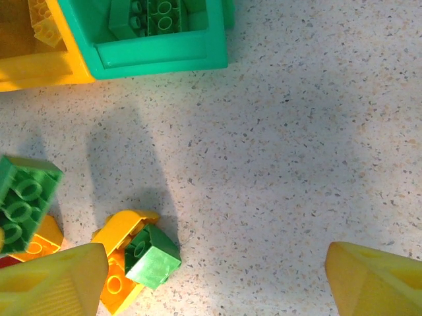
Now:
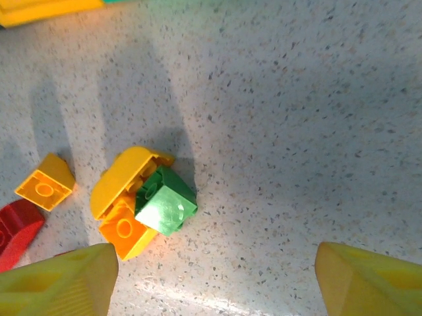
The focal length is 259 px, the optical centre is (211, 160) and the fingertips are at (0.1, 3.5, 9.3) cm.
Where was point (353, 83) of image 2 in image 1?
[306, 154]
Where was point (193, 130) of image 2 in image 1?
[176, 190]
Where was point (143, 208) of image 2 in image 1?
[133, 266]
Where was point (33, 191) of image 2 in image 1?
[21, 250]
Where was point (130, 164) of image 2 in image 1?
[121, 226]
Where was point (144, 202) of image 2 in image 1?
[134, 260]
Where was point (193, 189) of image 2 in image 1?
[177, 244]
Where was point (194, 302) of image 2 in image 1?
out of view
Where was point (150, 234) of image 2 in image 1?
[138, 289]
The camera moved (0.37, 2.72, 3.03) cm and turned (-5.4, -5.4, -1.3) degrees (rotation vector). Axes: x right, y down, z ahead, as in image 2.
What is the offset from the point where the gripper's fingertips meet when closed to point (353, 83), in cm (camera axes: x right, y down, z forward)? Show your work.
Match in image 1: (306, 154)
Lens distortion: small
With the camera's turn undone = (306, 154) rotated by (5.4, 5.4, 1.3) degrees = (336, 131)
Disparity in y = 131 − 83 = 48 px
Pixels from centre = 131 − 160 = -29 px
Depth = (focal length × move down − pixels from centre × move ahead) ÷ disparity = (259 × 2.72 − (-29) × 3.03) ÷ 48 = (704.48 − (-87.87)) ÷ 48 = 792.35 ÷ 48 = 16.5 cm
Right of the camera = (x − centre x) × depth ÷ focal length = (353 − 211) × 16.5 ÷ 259 = 9.0 cm
Down from the camera = (y − centre y) × depth ÷ focal length = (83 − 160) × 16.5 ÷ 259 = -4.9 cm
From the fingertips = (right, down, depth) − fingertips = (9.0, -4.9, 16.5) − (0.1, 3.5, 9.3) = (8.9, -8.4, 7.2) cm
Between the fingers? no
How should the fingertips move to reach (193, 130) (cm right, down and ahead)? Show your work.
Match in image 1: (176, 190)
Lens distortion: small
With the camera's turn undone = (176, 190) rotated by (5.4, 5.4, 1.3) degrees = (200, 165)
Disparity in y = 165 − 130 = 35 px
Pixels from centre = 165 − 160 = 5 px
Depth = (focal length × move down − pixels from centre × move ahead) ÷ disparity = (259 × 2.72 − 5 × 3.03) ÷ 35 = (704.48 − 15.15) ÷ 35 = 689.33 ÷ 35 = 19.7 cm
Right of the camera = (x − centre x) × depth ÷ focal length = (193 − 211) × 19.7 ÷ 259 = -1.4 cm
Down from the camera = (y − centre y) × depth ÷ focal length = (130 − 160) × 19.7 ÷ 259 = -2.3 cm
From the fingertips = (right, down, depth) − fingertips = (-1.4, -2.3, 19.7) − (0.1, 3.5, 9.3) = (-1.5, -5.8, 10.4) cm
Between the fingers? no
